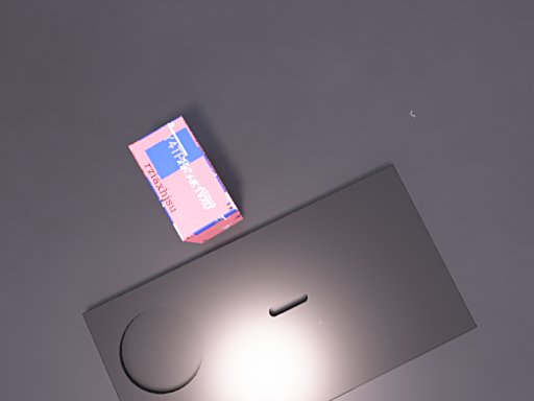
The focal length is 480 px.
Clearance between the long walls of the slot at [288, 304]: 6 mm
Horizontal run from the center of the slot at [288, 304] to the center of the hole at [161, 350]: 80 mm
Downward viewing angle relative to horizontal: 84 degrees
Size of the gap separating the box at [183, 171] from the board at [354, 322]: 7 mm
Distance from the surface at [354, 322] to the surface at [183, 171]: 137 mm
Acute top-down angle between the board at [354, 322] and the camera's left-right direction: 26 degrees
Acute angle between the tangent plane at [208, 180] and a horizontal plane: 0 degrees
